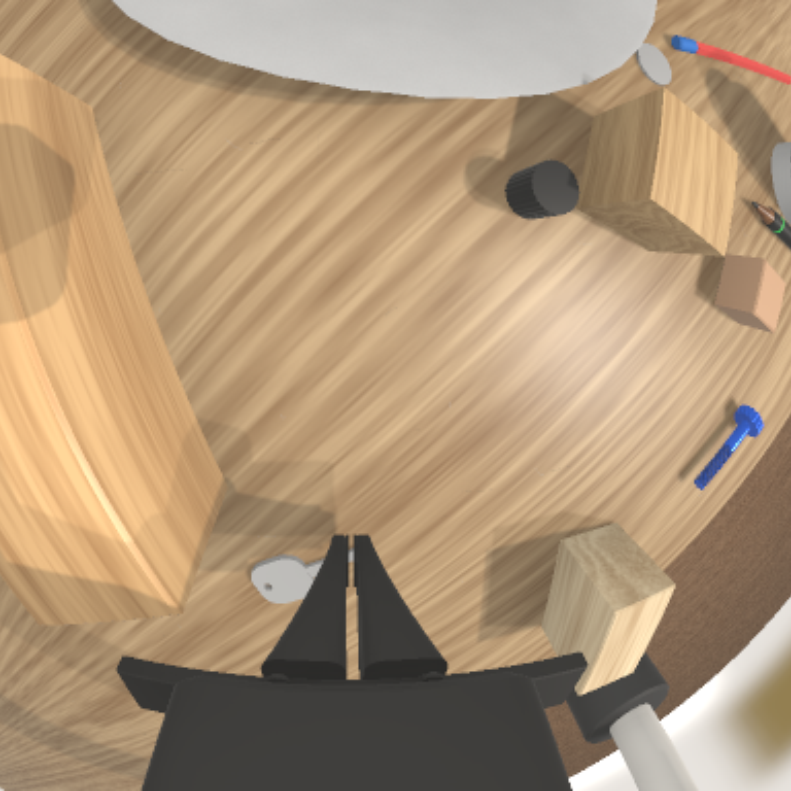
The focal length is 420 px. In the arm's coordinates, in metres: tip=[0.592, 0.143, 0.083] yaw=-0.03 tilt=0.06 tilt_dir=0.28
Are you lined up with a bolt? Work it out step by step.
Bolt: pixel (746, 425)
Where the gripper would land: (348, 526)
Offset right in the image ≈ 0.213 m
Offset up in the image ≈ 0.038 m
Image right, in the arm's axes = (cos(yaw), sin(yaw)) = (cos(-0.03), sin(-0.03)) = (1.000, -0.030)
Image up, in the arm's axes = (-sin(yaw), cos(yaw)) = (0.030, 1.000)
Move = offset right · image right + offset up · image up = 0.213 · (1.000, -0.030) + 0.038 · (0.030, 1.000) = (0.214, 0.032) m
Goal = tip + move = (0.592, 0.143) + (0.214, 0.032) = (0.806, 0.175) m
Length of the move = √(0.214² + 0.032²) = 0.216 m
Lined up (within 0.02 m)? 0.216 ≥ 0.02, so no
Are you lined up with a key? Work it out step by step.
Key: pixel (285, 577)
Where the gripper would land: (348, 526)
Offset right in the image ≈ -0.026 m
Offset up in the image ≈ -0.025 m
Image right, in the arm's axes = (cos(yaw), sin(yaw)) = (cos(-0.03), sin(-0.03)) = (1.000, -0.030)
Image up, in the arm's axes = (-sin(yaw), cos(yaw)) = (0.030, 1.000)
Move = offset right · image right + offset up · image up = -0.026 · (1.000, -0.030) + (-0.025) · (0.030, 1.000) = (-0.027, -0.024) m
Goal = tip + move = (0.592, 0.143) + (-0.027, -0.024) = (0.565, 0.119) m
Length of the move = √((-0.027)² + (-0.024)²) = 0.036 m
Lined up (within 0.02 m)? 0.036 ≥ 0.02, so no
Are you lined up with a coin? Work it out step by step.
Coin: pixel (654, 64)
Where the gripper would land: (348, 526)
Offset right in the image ≈ 0.133 m
Offset up in the image ≈ 0.203 m
Image right, in the arm's axes = (cos(yaw), sin(yaw)) = (cos(-0.03), sin(-0.03)) = (1.000, -0.030)
Image up, in the arm's axes = (-sin(yaw), cos(yaw)) = (0.030, 1.000)
Move = offset right · image right + offset up · image up = 0.133 · (1.000, -0.030) + 0.203 · (0.030, 1.000) = (0.139, 0.199) m
Goal = tip + move = (0.592, 0.143) + (0.139, 0.199) = (0.731, 0.342) m
Length of the move = √(0.139² + 0.199²) = 0.243 m
Lined up (within 0.02 m)? 0.243 ≥ 0.02, so no
